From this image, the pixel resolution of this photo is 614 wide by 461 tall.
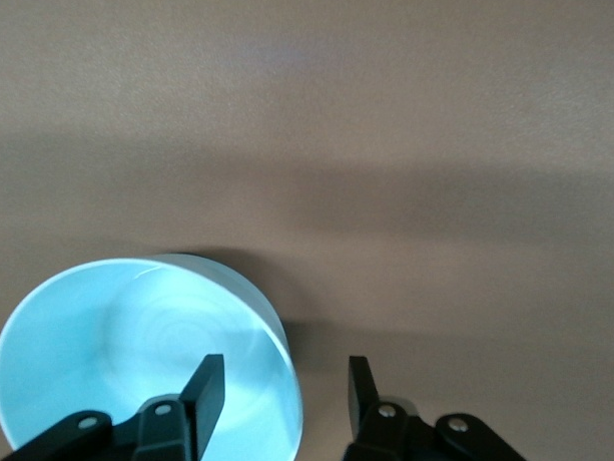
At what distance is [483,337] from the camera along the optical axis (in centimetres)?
17.5

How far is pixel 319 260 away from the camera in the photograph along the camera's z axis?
0.172 m

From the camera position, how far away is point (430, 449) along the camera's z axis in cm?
10.3

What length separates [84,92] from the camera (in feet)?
0.536

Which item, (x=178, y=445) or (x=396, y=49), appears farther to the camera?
(x=396, y=49)

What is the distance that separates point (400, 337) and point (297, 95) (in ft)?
0.380

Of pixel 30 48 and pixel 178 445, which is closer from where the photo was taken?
pixel 178 445

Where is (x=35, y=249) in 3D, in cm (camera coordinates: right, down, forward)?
(-12.5, 0.9, 17.9)

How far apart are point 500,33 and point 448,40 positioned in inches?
0.78

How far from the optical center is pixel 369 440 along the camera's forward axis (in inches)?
3.86

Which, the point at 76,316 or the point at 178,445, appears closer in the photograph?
the point at 178,445

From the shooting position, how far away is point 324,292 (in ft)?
0.574

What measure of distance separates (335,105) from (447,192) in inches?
2.33

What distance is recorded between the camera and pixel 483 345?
0.176m

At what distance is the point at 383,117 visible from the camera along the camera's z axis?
158 mm

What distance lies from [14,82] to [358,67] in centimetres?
14.3

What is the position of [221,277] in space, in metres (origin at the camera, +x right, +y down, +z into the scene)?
(-0.034, 0.019, 0.158)
